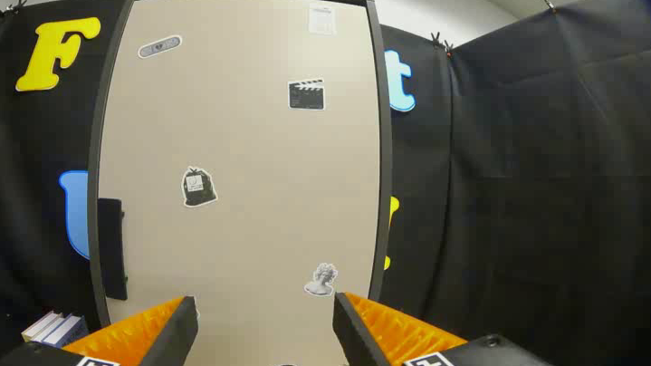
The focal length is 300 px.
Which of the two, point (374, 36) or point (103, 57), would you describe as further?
point (103, 57)

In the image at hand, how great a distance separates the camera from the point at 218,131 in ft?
1.12

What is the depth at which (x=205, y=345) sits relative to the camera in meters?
0.34

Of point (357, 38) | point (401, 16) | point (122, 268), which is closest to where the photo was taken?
point (122, 268)

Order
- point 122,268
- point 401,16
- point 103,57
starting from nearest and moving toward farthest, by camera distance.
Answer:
1. point 122,268
2. point 103,57
3. point 401,16

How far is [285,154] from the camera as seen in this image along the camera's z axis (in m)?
0.36

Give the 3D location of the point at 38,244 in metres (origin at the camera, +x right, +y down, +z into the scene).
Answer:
(-0.803, 0.221, 0.534)

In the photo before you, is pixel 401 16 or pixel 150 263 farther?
pixel 401 16

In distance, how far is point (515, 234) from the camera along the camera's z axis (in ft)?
2.66

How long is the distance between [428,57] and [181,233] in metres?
1.23

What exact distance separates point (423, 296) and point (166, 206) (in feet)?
3.79

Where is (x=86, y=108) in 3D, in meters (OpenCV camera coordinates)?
(-0.656, -0.242, 0.607)

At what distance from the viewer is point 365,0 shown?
15.26 inches

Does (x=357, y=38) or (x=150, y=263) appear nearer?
(x=150, y=263)

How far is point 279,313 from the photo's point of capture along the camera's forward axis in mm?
360

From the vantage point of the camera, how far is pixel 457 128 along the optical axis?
111.2 cm

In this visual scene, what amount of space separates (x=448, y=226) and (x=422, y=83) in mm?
654

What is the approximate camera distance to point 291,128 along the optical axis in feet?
1.19

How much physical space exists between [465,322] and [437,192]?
593 mm

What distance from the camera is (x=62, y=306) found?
1.808ft

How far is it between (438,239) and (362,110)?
3.099 ft

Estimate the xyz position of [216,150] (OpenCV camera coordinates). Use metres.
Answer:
(-0.130, -0.045, 0.340)

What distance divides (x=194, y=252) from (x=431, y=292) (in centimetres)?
107.2
